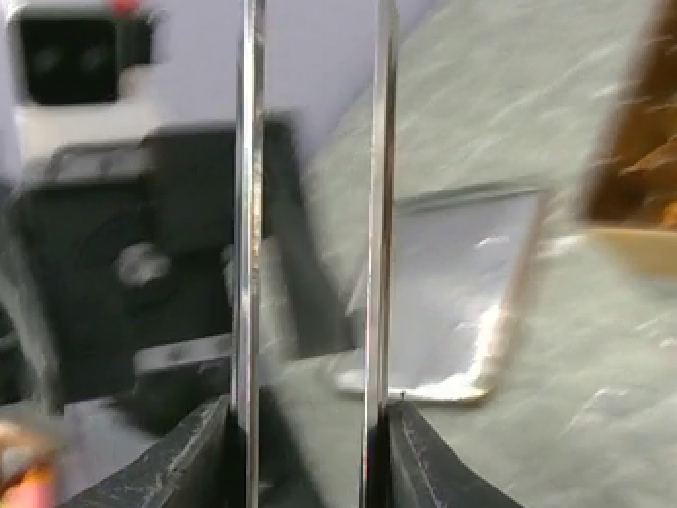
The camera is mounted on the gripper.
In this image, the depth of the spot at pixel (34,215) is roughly 0.292 m.
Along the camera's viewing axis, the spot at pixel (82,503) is 0.090 m out.
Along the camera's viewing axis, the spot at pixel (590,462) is 0.441 m out.
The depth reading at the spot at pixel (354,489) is 0.573 m.
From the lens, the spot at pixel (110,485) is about 0.096 m away.
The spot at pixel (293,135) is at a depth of 0.317 m.
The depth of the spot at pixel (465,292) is 0.596 m.
